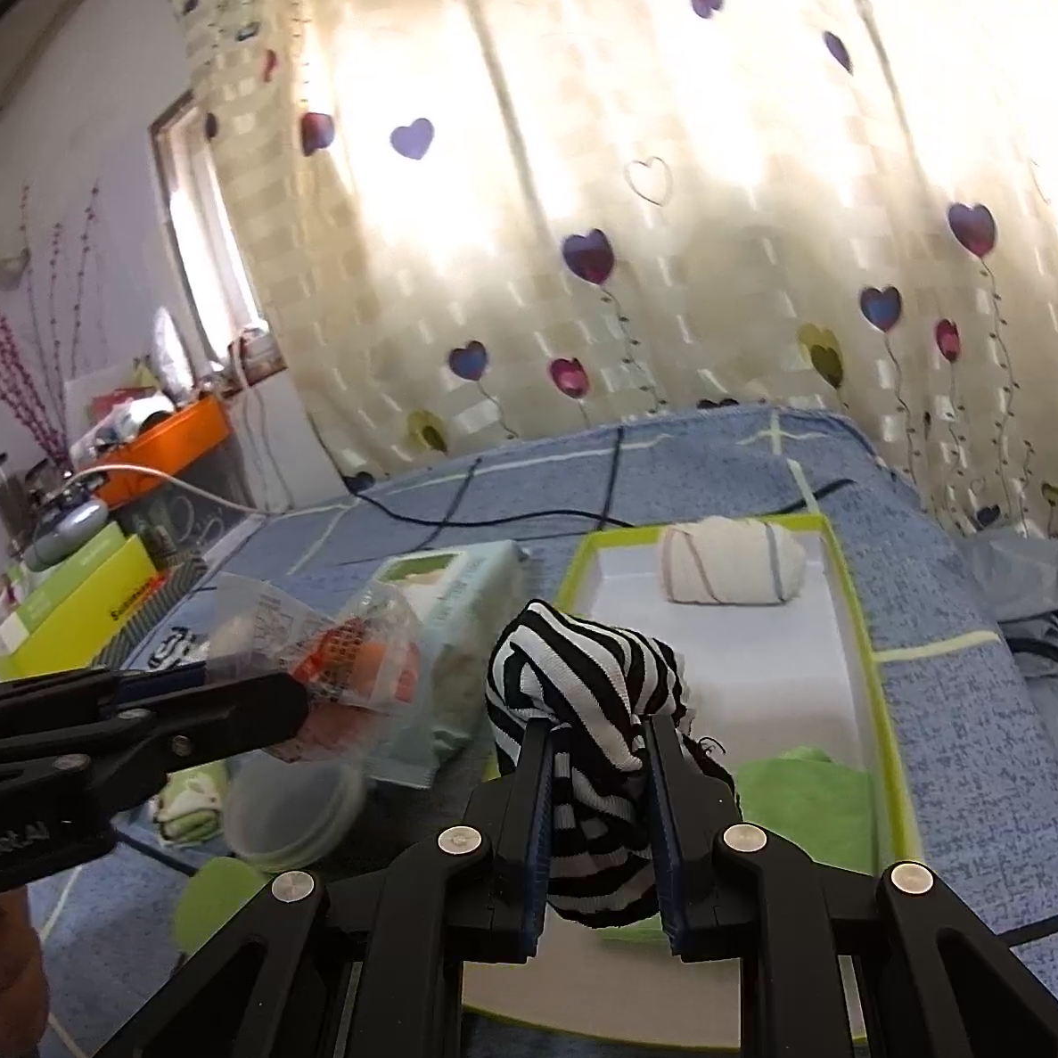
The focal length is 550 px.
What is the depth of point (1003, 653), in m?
0.22
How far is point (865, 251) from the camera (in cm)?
40.0
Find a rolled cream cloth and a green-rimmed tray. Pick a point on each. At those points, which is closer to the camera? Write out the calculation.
Rolled cream cloth: at (730, 561), depth ~ 28.5 cm
Green-rimmed tray: at (850, 613), depth ~ 24.3 cm
Compare the depths: 24.3 < 28.5
Closer to the camera: green-rimmed tray
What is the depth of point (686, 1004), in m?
0.14
